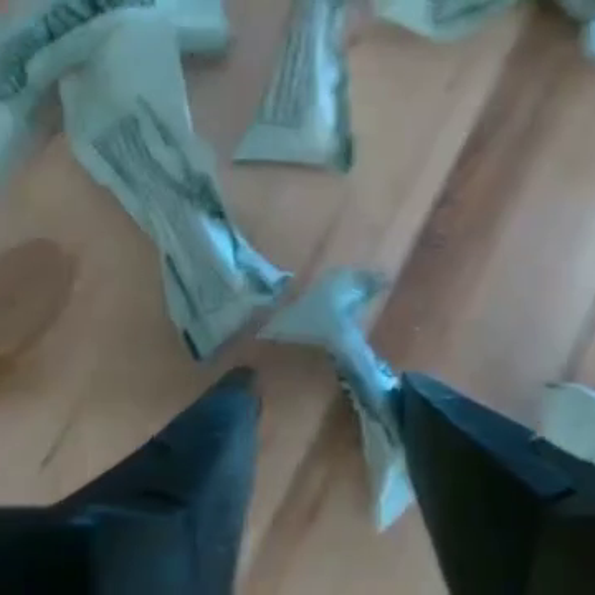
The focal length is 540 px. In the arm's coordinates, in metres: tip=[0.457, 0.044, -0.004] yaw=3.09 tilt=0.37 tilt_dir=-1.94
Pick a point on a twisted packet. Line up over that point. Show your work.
Twisted packet: pixel (380, 447)
Where the gripper would land: (334, 390)
Error right in the picture ≈ 0.008 m
Error up in the picture ≈ -0.011 m
Picture right, in the arm's axes = (cos(yaw), sin(yaw)) = (cos(3.09), sin(3.09)) = (-0.999, 0.052)
Picture up, in the arm's axes = (-sin(yaw), cos(yaw)) = (-0.052, -0.999)
Move = error right × picture right + error up × picture up = 0.008 × (-0.999, 0.052) + (-0.011) × (-0.052, -0.999) = (-0.007, 0.011) m
Goal = tip + move = (0.457, 0.044) + (-0.007, 0.011) = (0.450, 0.055) m
Distance to move = √((-0.007)² + 0.011²) = 0.013 m
Lined up already (within 0.02 m)? 0.013 < 0.02, so yes
